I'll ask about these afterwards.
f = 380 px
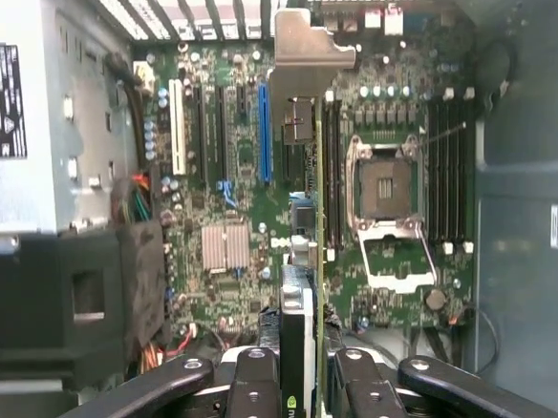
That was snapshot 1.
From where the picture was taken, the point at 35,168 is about 0.216 metres away.
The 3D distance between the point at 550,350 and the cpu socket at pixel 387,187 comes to 0.184 metres.
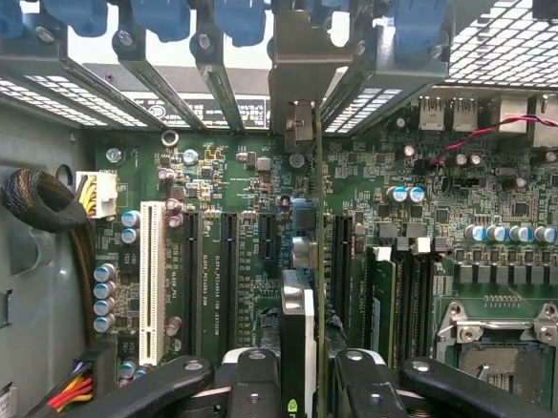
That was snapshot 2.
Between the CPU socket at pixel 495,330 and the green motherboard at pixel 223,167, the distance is 0.180 metres.
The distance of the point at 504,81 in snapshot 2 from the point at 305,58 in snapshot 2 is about 0.119 metres.
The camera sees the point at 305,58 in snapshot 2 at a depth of 0.100 metres.
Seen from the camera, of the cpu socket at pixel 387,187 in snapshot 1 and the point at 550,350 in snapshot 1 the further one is the cpu socket at pixel 387,187 in snapshot 1.
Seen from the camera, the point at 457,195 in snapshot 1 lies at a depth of 0.371 metres.
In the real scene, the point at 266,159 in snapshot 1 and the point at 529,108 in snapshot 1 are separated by 0.222 metres, point to point.
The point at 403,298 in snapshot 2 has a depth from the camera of 0.210 metres.
